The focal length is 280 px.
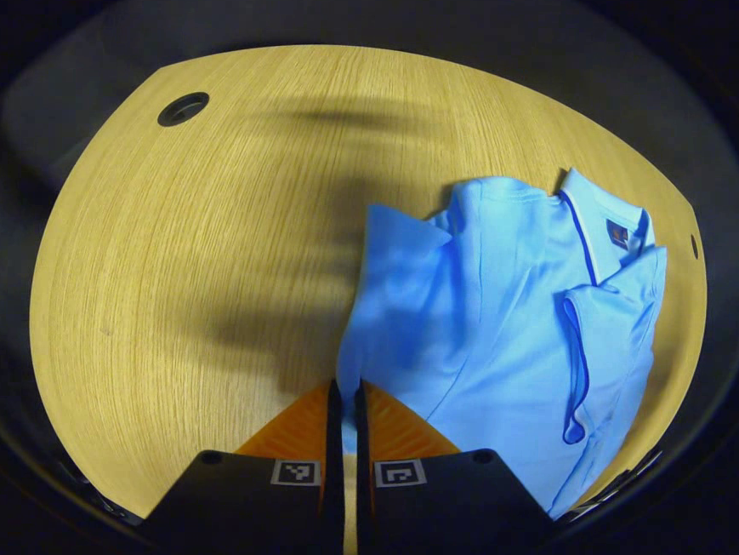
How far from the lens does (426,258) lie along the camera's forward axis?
0.517 ft

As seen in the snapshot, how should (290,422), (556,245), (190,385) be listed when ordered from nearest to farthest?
(290,422), (190,385), (556,245)

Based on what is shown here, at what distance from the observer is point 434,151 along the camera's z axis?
0.605ft

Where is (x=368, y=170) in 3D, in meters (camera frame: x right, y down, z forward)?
(0.000, -0.084, 0.176)

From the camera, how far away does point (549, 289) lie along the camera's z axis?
0.165m

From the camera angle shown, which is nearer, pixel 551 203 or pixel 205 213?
pixel 205 213

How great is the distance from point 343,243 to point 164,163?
177 mm

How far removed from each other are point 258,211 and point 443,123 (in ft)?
0.569

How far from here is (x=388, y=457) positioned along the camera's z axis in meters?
0.073

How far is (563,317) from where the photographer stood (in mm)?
162

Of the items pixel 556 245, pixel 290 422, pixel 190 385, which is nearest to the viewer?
pixel 290 422

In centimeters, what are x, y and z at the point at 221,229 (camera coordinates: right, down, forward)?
(-9.6, -3.6, 15.7)

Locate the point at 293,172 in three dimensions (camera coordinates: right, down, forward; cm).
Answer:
(-5.1, -8.3, 17.0)

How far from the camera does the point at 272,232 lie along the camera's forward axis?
16.1 centimetres

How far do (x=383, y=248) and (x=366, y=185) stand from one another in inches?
2.16

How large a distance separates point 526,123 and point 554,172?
7.2 centimetres

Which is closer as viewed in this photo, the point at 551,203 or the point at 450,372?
the point at 450,372

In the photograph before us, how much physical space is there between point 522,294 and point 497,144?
0.148 m

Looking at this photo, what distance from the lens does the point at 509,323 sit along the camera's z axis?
15.5cm

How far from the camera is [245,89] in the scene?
183mm

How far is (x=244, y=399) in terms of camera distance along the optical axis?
0.137 m

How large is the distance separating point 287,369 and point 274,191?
0.130 meters

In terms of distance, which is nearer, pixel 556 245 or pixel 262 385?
pixel 262 385
